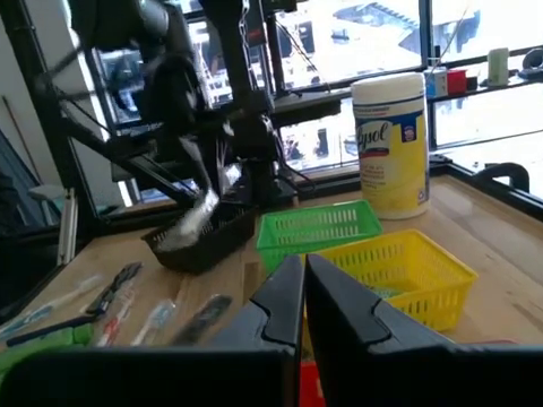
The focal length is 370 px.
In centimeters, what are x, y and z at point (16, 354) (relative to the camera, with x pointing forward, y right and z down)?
(36.6, -25.7, 15.2)

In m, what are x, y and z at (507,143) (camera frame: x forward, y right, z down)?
(3.382, 2.191, -0.562)

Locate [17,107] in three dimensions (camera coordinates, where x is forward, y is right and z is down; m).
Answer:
(2.921, -2.031, -0.764)

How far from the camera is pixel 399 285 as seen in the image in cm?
40.0

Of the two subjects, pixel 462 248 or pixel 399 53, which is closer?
pixel 462 248

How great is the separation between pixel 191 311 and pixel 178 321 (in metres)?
0.021

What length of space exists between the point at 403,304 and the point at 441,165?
0.505m

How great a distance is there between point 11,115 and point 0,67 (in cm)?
36.7

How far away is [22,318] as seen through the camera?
1.556ft

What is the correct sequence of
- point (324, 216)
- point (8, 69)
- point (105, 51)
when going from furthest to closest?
point (8, 69)
point (324, 216)
point (105, 51)

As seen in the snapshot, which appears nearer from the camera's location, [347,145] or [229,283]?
[229,283]

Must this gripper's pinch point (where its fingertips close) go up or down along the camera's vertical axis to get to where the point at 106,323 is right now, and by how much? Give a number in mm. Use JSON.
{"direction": "down", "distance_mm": 123}

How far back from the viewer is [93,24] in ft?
0.988

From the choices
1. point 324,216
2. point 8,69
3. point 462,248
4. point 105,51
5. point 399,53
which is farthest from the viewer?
point 399,53

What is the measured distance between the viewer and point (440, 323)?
1.057 feet

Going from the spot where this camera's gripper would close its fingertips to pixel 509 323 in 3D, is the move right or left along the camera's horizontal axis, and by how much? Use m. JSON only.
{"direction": "right", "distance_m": 0.202}

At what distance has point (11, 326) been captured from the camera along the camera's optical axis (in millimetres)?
458

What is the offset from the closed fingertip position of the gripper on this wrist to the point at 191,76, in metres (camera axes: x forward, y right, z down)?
(0.267, -0.093, -0.149)

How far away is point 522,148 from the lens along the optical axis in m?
3.216

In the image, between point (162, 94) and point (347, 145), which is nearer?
point (162, 94)

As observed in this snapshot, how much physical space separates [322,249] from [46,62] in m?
0.587

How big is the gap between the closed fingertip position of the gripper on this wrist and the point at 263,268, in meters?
0.399

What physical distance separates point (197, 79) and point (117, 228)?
46.0cm

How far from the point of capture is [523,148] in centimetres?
321.0

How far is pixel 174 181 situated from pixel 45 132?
0.245 meters

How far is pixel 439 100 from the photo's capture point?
2118 millimetres

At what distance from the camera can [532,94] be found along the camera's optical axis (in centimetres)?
327.1
